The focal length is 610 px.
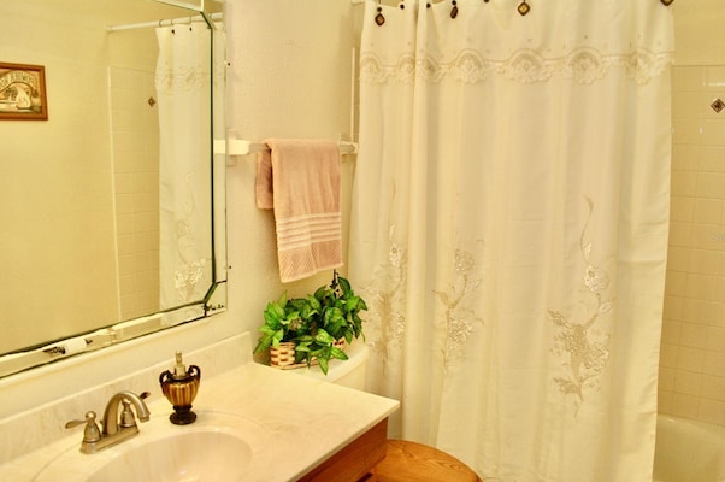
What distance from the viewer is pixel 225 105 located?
1681 millimetres

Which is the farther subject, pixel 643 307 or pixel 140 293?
pixel 643 307

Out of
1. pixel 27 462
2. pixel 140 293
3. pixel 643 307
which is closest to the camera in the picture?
pixel 27 462

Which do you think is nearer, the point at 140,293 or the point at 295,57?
the point at 140,293

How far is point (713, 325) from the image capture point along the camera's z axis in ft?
8.19

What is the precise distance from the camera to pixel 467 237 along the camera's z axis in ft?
6.52

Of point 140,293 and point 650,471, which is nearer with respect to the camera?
point 140,293

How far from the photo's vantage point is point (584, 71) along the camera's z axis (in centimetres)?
177

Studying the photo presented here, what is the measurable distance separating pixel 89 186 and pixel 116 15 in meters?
0.39

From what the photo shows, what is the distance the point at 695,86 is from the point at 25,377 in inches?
98.3

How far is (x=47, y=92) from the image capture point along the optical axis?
4.08 ft

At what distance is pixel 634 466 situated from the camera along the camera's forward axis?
6.13 ft

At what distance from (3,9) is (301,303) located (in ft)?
3.59

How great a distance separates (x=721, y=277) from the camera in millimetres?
2468

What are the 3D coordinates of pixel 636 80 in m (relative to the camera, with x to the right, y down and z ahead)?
(0.78, -0.46, 1.73)

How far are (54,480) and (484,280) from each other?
1.32 metres

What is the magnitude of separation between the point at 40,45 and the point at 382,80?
112 cm

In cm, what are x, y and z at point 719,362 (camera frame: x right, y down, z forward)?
(147, 50, 251)

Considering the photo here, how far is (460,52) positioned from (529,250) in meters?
0.66

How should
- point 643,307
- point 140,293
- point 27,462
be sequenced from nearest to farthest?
point 27,462
point 140,293
point 643,307

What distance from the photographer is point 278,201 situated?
1.79 metres

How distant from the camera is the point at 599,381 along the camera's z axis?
72.1 inches

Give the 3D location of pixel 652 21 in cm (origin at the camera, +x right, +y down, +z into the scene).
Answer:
(80, -61, 169)
